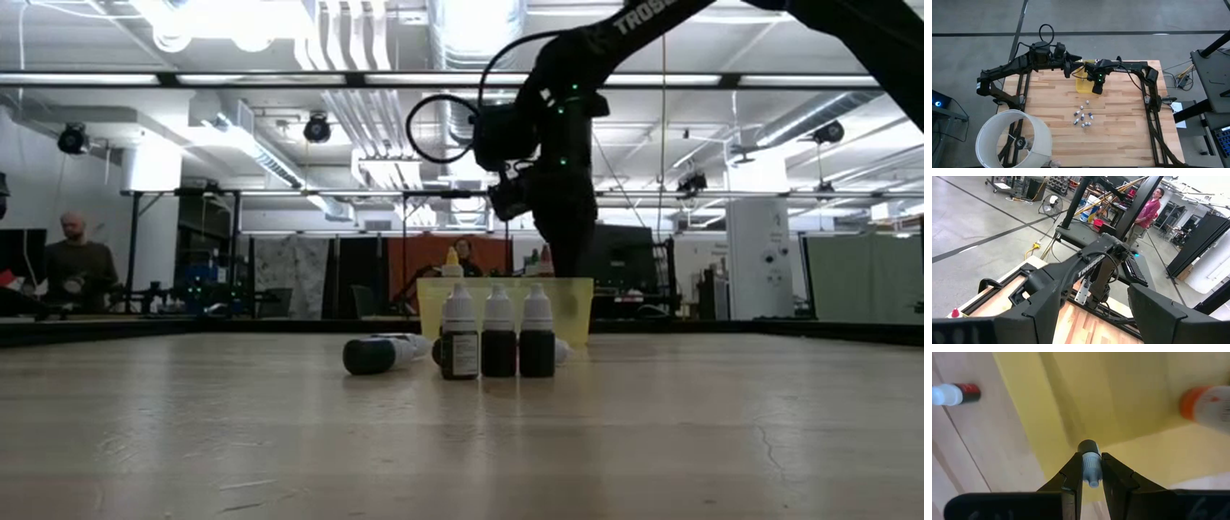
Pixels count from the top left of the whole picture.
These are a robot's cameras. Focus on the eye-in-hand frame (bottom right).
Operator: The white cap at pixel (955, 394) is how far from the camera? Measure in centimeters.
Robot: 12.8 cm
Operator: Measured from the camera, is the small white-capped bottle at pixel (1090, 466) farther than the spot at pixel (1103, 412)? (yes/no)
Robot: No
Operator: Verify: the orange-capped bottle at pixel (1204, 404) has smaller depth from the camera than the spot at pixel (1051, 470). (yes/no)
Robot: Yes
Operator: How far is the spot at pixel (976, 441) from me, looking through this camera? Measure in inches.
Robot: 6.9 in
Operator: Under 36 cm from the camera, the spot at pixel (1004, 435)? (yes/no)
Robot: Yes
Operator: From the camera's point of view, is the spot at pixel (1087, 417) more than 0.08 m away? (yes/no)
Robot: Yes
